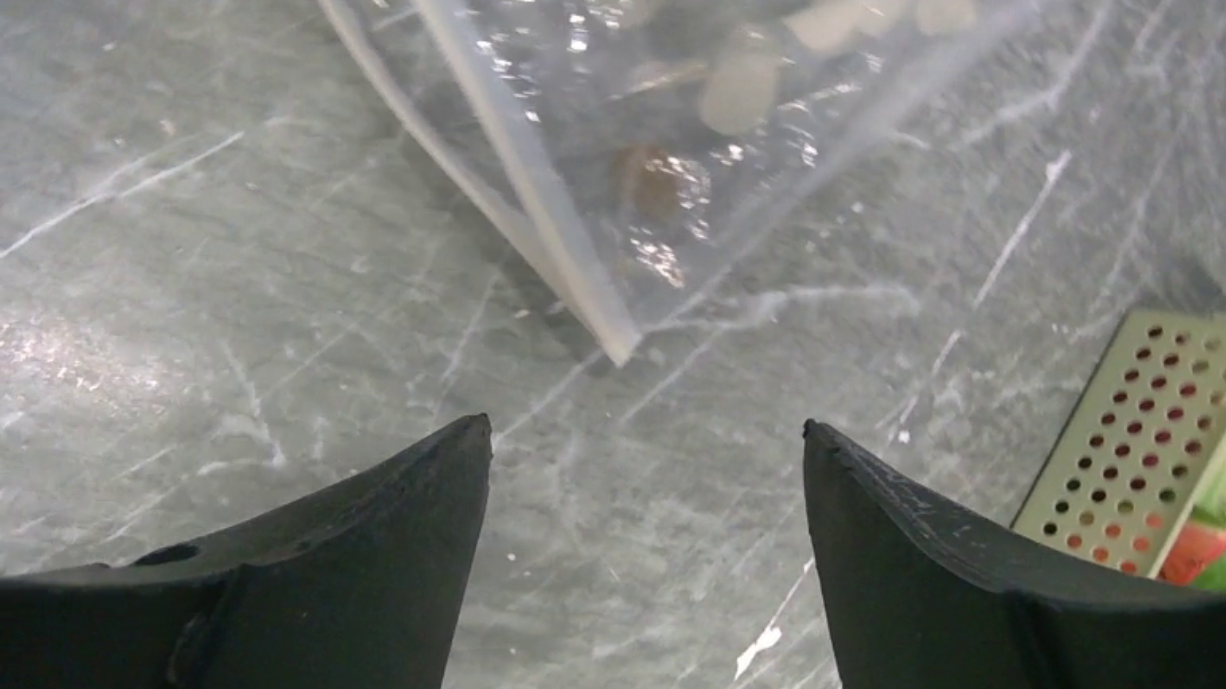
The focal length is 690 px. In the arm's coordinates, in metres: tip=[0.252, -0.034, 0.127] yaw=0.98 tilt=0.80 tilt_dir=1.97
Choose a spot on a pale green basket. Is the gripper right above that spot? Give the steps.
Pale green basket: pixel (1104, 513)
Going straight down, the gripper lands at: (499, 329)
Error right in the image ≈ 0.323 m
Error up in the image ≈ -0.129 m
Image right, in the arm's axes = (cos(yaw), sin(yaw)) = (cos(0.98), sin(0.98)) = (0.557, 0.830)
Image up, in the arm's axes = (-sin(yaw), cos(yaw)) = (-0.830, 0.557)
Move = error right × image right + error up × image up = 0.323 × (0.557, 0.830) + (-0.129) × (-0.830, 0.557) = (0.287, 0.196) m
Target = tip + move = (0.252, -0.034) + (0.287, 0.196) = (0.539, 0.162) m
Distance to move = √(0.287² + 0.196²) = 0.348 m
Lined up (within 0.02 m)? 0.348 ≥ 0.02, so no
